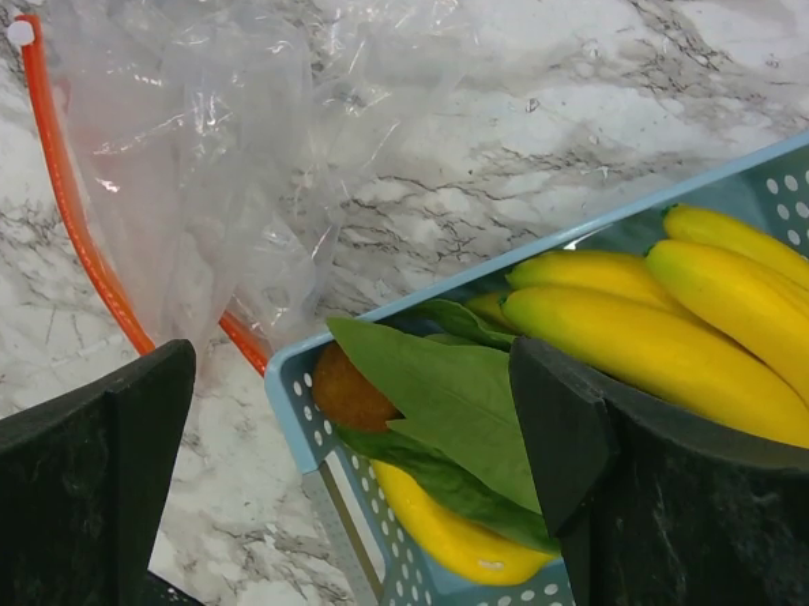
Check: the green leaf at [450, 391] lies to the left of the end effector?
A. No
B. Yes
A
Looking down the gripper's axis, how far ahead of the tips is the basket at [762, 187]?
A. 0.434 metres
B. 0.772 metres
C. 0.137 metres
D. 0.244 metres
C
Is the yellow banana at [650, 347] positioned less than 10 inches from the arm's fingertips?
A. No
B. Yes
B
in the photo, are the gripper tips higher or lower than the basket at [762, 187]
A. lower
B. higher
A
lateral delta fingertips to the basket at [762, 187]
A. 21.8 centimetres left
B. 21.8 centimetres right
B
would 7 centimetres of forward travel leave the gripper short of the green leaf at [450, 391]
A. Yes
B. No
B
